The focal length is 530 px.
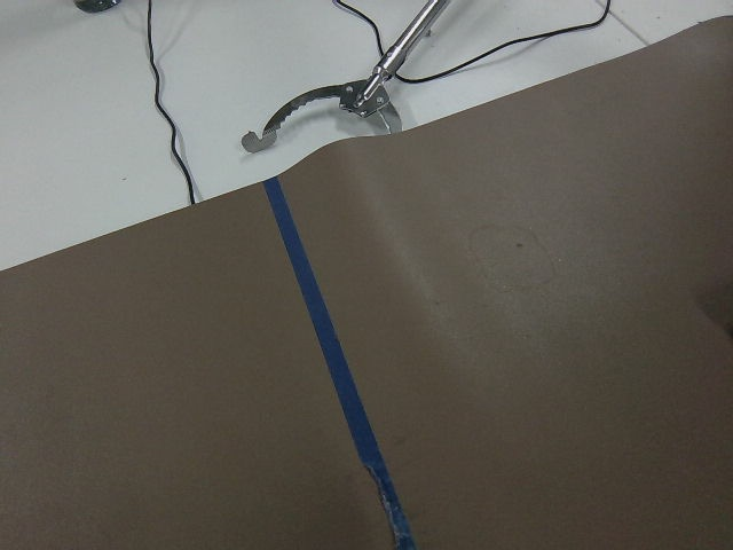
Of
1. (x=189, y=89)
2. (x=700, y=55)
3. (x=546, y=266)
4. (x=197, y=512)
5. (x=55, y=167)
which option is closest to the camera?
(x=197, y=512)

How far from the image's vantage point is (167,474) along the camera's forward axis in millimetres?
261

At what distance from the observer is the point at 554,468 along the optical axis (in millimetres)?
240

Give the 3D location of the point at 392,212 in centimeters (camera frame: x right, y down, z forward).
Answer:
(1.6, -4.0, 32.8)

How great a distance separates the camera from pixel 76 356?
30.2cm

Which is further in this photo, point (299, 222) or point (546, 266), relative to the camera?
point (299, 222)

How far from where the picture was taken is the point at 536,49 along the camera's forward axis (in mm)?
563

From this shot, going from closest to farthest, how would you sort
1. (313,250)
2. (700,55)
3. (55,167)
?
(313,250) → (700,55) → (55,167)

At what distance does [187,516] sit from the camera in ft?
0.816

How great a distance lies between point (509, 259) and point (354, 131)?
0.902 feet

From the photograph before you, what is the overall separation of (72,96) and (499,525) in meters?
0.628

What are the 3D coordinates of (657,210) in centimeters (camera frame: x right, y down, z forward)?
(16.8, -3.9, 30.8)

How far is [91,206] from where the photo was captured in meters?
0.510

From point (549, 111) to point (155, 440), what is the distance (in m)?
0.314

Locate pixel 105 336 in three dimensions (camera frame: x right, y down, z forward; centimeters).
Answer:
(-15.1, 3.4, 30.7)

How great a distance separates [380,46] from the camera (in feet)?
1.942

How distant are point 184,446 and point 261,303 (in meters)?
0.086

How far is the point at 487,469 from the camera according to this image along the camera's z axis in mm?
243

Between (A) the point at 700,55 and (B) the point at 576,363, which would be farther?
(A) the point at 700,55

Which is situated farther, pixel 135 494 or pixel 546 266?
pixel 546 266

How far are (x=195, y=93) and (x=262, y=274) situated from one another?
358mm

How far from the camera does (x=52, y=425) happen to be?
0.282 meters

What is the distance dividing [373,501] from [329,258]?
5.41 inches
